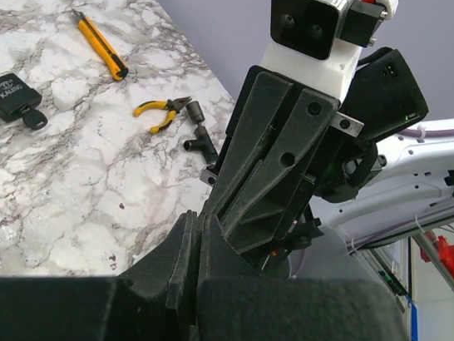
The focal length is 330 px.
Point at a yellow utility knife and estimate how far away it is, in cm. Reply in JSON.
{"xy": [104, 49], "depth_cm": 57.5}
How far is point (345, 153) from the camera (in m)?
0.29
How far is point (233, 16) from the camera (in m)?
0.75
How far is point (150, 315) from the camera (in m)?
0.05
